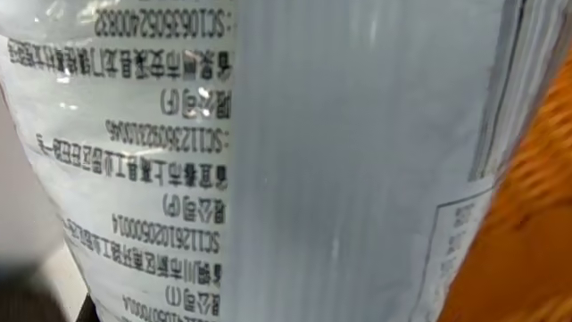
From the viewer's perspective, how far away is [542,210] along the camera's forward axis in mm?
282

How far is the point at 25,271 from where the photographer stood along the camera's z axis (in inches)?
19.96

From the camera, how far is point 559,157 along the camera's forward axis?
0.283m

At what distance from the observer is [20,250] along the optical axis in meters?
0.465

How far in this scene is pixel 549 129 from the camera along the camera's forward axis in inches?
11.20

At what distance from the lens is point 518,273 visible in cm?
25.4
